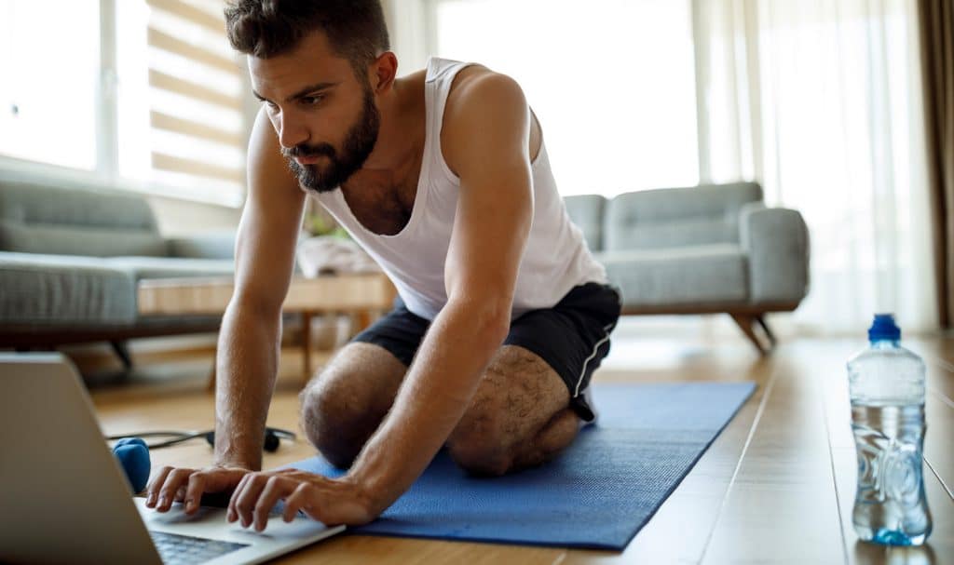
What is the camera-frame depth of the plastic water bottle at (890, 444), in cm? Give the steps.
Edges: (885, 313), (893, 546)
Real size across the view ≈ 23.6 cm
Size in pixels = sqrt((893 - 885)^2 + (546 - 313)^2) = 233 px
Focal length ≈ 840 px
Distance = focal length * real size / size in pixels = 840 * 23.6 / 233 = 85.1 cm
